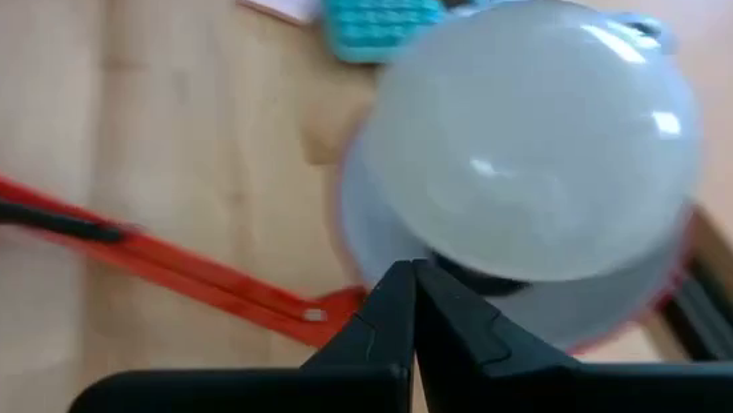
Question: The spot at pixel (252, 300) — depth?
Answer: Estimated at 23.5 centimeters.

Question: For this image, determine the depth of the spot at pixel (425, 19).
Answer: The spot at pixel (425, 19) sits about 38.2 centimeters away.

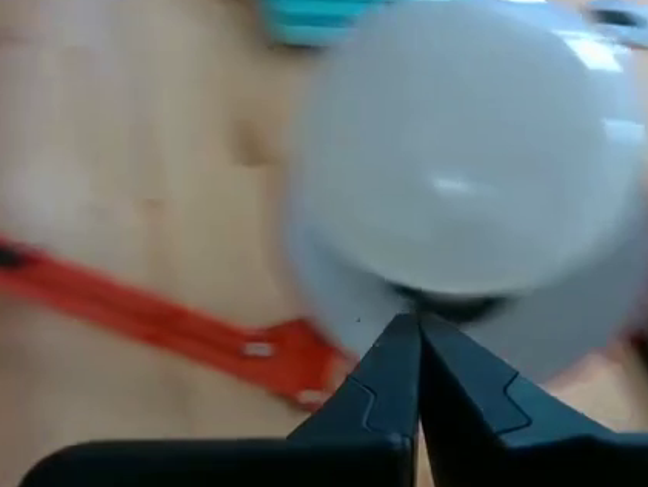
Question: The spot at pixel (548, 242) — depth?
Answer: Estimated at 11.1 centimeters.

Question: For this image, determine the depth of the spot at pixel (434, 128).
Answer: The spot at pixel (434, 128) sits about 11.2 centimeters away.

